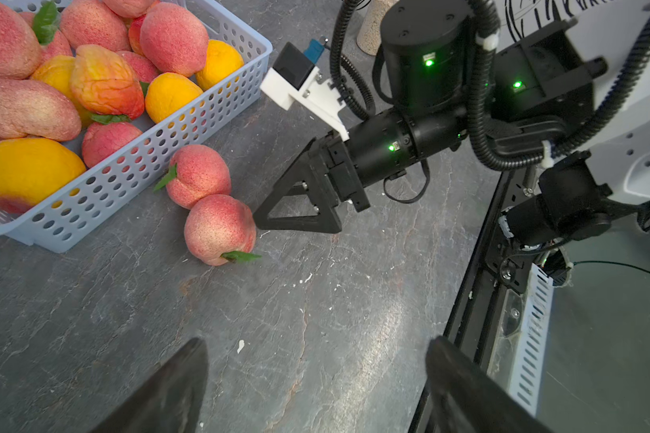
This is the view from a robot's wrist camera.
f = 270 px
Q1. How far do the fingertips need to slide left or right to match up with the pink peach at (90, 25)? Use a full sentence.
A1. The left/right gap between the gripper fingers and the pink peach at (90, 25) measures 10.8 in left.

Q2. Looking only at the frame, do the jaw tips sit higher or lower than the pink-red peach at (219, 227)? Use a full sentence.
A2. The jaw tips are lower in the frame.

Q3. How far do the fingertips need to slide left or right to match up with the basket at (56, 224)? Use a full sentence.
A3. The left/right gap between the gripper fingers and the basket at (56, 224) measures 9.0 in left.

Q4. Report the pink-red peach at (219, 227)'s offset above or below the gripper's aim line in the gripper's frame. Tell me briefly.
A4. It's 1.9 in down in the gripper's frame.

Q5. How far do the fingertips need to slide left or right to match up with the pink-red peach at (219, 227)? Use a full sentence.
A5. The left/right gap between the gripper fingers and the pink-red peach at (219, 227) measures 3.6 in left.

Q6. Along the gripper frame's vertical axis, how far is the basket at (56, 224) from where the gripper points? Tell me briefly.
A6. It's 1.4 in down in the gripper's frame.

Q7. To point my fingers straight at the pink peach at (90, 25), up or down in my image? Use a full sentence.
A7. As shown by the wrist cam, the gripper reaches the pink peach at (90, 25) in aim by moving up.

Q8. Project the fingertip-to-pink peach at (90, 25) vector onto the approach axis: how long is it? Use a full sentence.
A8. Ignoring sideways offset, the pink peach at (90, 25) is ahead of the fingertips along the gripper's pointing direction by 12.5 in.

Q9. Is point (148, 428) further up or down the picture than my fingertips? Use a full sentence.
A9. In the picture, point (148, 428) appears further down.

